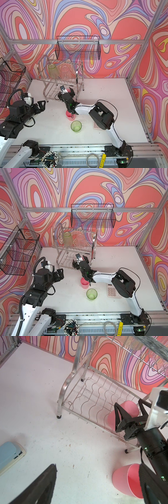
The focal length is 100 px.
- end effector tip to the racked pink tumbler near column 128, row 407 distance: 25.3 cm
